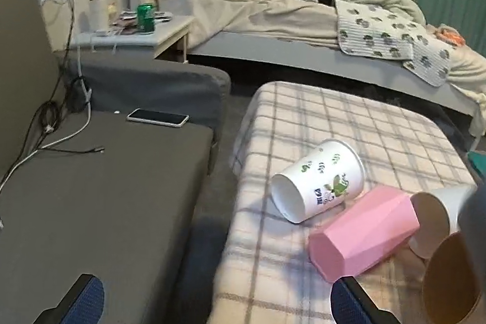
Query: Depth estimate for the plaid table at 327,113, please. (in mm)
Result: Around 493 millimeters.
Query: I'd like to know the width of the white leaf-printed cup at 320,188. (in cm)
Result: I'd put it at 5.7 centimeters.
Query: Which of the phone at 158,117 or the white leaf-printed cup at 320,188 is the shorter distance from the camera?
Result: It's the white leaf-printed cup.
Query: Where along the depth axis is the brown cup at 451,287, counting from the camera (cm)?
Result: It's about 21.7 centimeters away.
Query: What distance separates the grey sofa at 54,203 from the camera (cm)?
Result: I'd estimate 57.8 centimeters.
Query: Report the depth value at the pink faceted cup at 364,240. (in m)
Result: Close to 0.228 meters.
